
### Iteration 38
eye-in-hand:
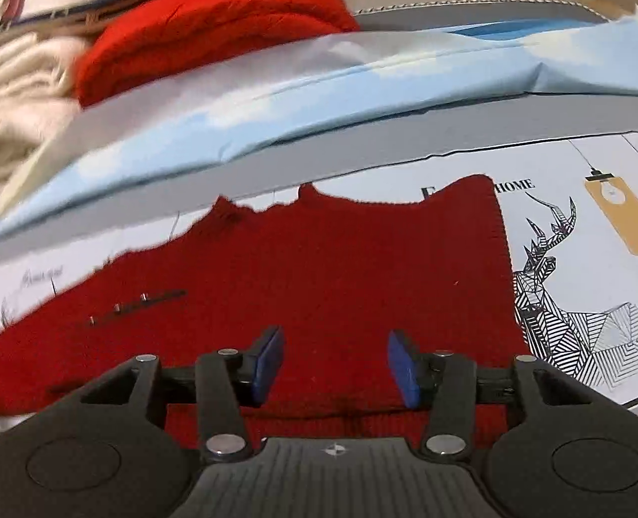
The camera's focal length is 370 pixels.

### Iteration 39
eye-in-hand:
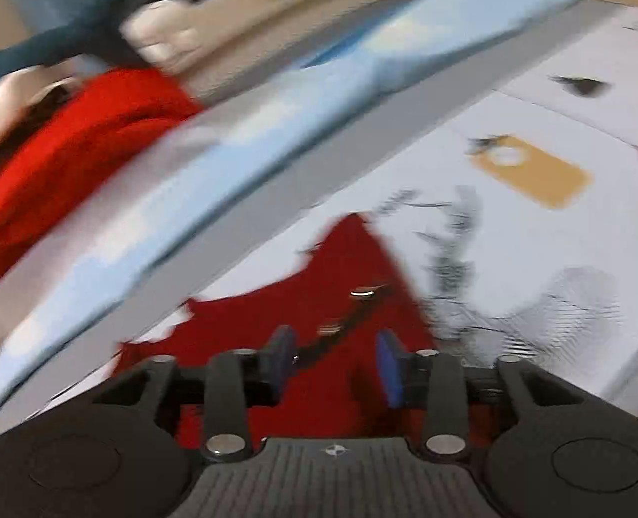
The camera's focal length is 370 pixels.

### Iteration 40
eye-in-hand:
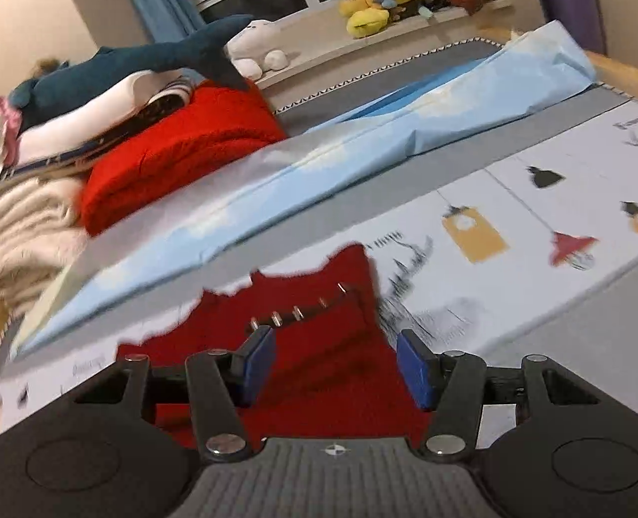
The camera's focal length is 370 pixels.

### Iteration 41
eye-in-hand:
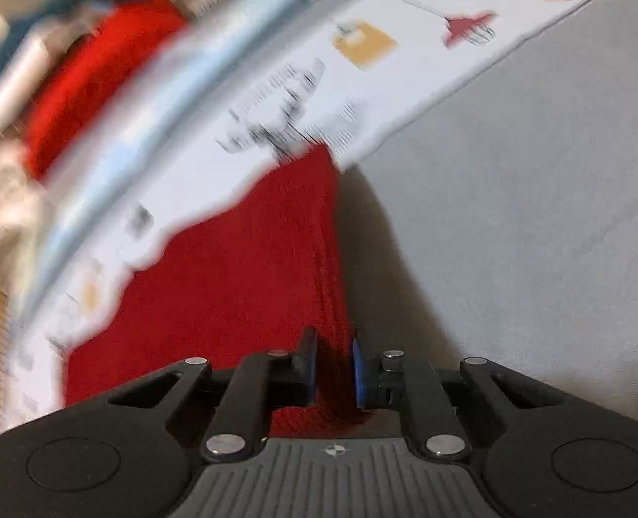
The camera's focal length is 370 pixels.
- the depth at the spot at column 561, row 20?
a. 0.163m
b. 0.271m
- b. 0.271m
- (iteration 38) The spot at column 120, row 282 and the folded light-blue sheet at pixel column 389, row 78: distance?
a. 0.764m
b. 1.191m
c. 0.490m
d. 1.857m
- c. 0.490m
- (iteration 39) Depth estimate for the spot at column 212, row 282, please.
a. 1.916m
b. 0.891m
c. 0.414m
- c. 0.414m
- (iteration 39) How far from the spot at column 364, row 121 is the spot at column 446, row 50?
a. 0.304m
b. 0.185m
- b. 0.185m
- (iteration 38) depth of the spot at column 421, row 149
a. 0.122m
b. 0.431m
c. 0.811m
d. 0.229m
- b. 0.431m
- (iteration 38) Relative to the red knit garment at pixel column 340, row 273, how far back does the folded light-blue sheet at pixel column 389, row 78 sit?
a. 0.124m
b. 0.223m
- b. 0.223m
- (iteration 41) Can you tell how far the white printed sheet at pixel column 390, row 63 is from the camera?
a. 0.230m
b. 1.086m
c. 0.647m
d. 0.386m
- d. 0.386m
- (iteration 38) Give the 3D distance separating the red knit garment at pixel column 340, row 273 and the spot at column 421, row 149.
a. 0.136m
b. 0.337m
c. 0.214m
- c. 0.214m
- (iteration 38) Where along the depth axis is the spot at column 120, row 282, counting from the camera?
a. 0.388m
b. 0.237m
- a. 0.388m
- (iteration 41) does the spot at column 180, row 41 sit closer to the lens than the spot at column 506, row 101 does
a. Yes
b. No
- b. No
